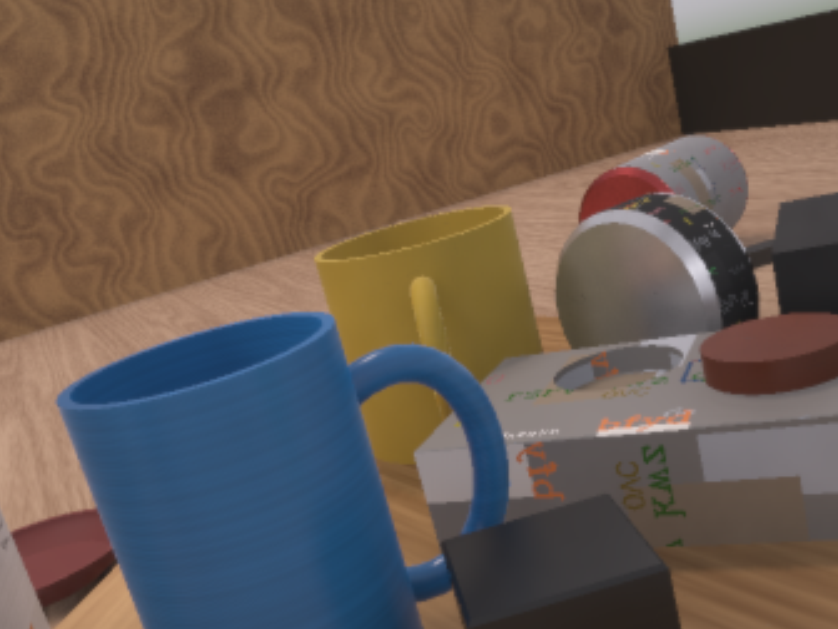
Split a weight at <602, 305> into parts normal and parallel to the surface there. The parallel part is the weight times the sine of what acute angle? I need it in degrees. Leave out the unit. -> 90
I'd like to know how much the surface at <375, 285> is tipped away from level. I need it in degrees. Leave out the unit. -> 90
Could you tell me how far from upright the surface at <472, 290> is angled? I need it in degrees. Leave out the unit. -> 0
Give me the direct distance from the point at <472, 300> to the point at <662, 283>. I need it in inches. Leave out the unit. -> 3.0
